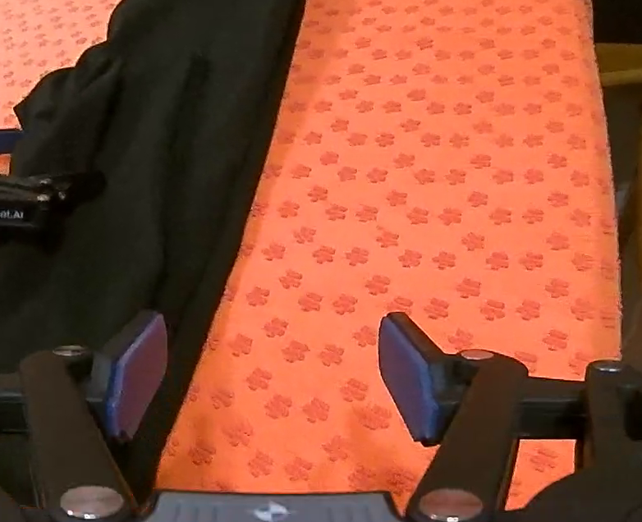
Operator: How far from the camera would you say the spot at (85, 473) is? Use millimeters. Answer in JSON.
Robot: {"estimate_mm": 62}
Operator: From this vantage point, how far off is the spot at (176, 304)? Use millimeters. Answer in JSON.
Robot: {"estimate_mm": 304}
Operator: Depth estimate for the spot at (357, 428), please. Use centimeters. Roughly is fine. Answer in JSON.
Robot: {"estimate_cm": 27}
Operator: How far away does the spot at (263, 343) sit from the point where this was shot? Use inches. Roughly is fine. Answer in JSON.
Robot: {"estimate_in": 12}
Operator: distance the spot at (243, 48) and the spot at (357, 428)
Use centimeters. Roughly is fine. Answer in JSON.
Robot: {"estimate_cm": 27}
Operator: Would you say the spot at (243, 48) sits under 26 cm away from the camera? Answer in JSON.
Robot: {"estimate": false}
